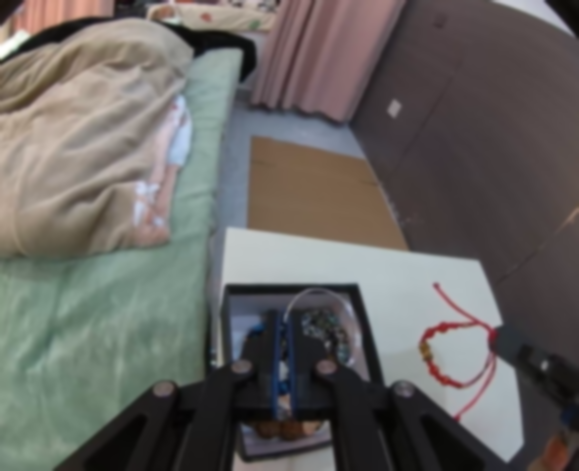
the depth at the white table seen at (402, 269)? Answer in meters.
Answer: 0.304
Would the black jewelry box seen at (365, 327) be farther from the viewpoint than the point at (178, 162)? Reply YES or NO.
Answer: NO
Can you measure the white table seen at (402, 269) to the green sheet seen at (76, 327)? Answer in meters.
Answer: 0.371
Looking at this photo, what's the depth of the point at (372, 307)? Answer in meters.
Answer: 0.255
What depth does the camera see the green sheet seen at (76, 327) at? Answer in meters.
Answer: 0.151
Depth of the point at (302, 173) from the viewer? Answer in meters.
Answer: 1.140
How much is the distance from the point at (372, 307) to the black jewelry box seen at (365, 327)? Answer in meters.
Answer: 0.085
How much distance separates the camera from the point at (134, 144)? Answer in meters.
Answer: 0.269
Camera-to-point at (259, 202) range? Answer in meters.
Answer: 0.948
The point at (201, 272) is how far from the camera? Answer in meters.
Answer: 0.235
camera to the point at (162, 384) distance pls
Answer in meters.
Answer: 0.062
